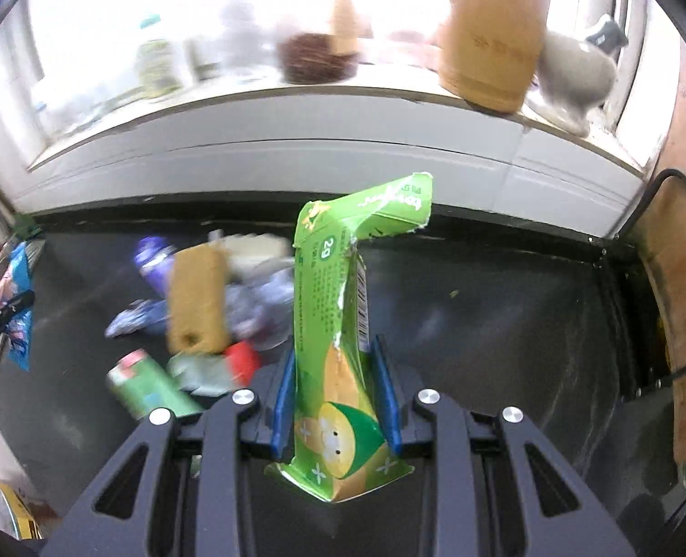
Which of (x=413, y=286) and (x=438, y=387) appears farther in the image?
(x=413, y=286)

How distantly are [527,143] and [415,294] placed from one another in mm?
204

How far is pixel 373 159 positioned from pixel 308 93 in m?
0.097

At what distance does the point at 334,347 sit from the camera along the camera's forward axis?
0.090m

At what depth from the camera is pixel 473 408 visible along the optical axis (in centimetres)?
22.5

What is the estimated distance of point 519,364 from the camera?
0.797 feet

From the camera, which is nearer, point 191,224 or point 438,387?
point 438,387

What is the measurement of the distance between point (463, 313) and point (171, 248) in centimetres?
36.6

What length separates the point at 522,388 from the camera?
9.02 inches

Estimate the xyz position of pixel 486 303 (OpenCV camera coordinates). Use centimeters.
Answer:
(15.8, 2.7, 28.2)

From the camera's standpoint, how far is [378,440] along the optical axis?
8.1 centimetres

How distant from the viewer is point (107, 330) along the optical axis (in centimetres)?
26.9

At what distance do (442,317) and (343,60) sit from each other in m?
0.271

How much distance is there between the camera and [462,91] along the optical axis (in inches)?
7.66

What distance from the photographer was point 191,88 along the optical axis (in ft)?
0.820

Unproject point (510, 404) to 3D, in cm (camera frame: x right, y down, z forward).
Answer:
(16.6, 12.4, 22.2)

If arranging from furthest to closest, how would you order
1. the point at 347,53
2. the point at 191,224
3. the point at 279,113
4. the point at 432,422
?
the point at 191,224 > the point at 279,113 > the point at 347,53 > the point at 432,422
